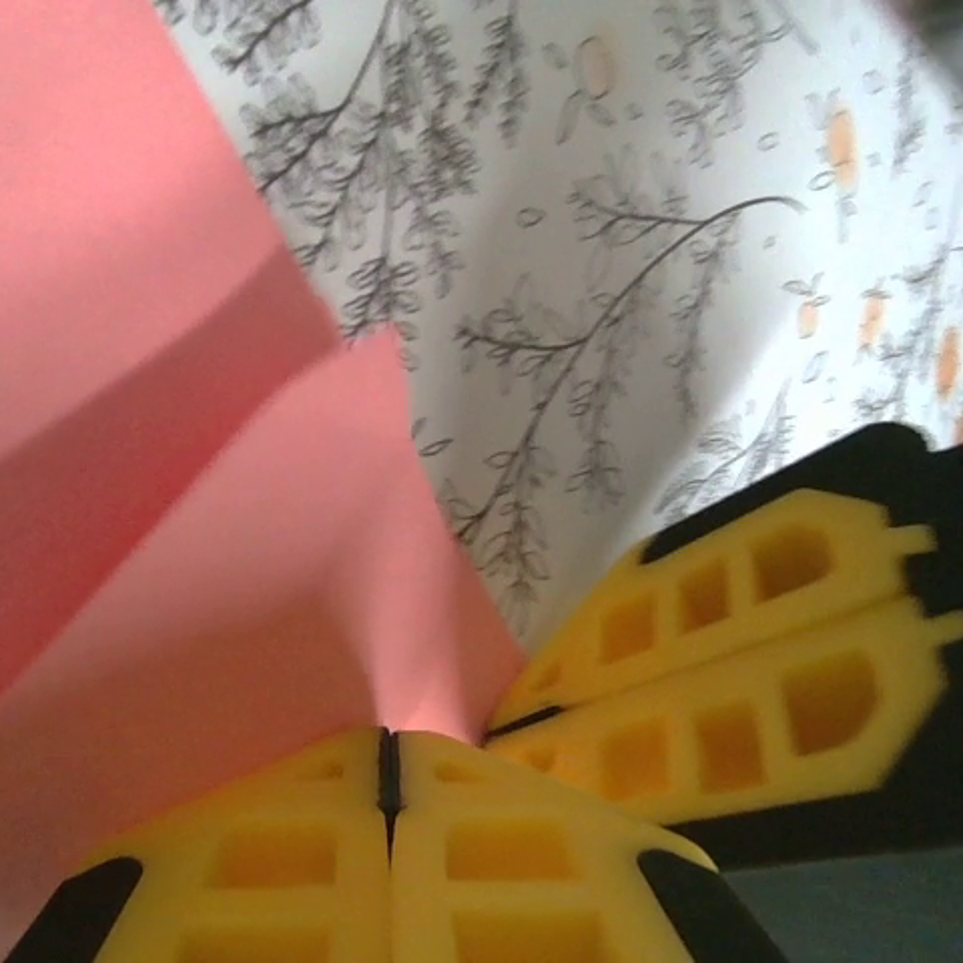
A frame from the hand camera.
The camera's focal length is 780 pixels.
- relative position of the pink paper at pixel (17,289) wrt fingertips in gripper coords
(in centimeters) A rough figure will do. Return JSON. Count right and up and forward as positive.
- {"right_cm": -3, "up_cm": 6, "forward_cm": 0}
